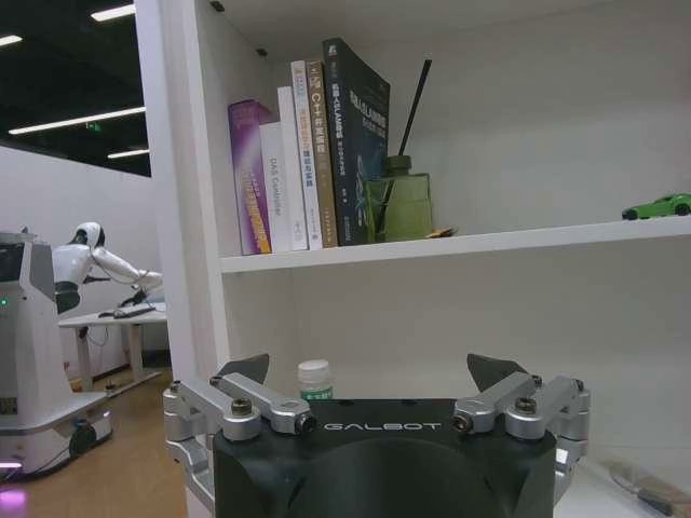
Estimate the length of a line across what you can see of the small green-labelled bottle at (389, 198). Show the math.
Physical size ≈ 8.6 cm
Edges: (367, 200), (430, 196)
Size in pixels = √((430 − 367)² + (200 − 196)²) = 63 px
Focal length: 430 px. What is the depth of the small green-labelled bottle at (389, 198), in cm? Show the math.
Depth = focal length × physical size ÷ size in pixels = 430 × 8.6 ÷ 63 = 58.7 cm
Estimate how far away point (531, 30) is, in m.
0.64
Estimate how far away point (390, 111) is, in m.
0.69
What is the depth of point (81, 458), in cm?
246.6
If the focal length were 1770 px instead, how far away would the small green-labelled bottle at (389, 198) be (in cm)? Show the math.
Depth = focal length × physical size ÷ size in pixels = 1770 × 8.6 ÷ 63 = 241.6 cm
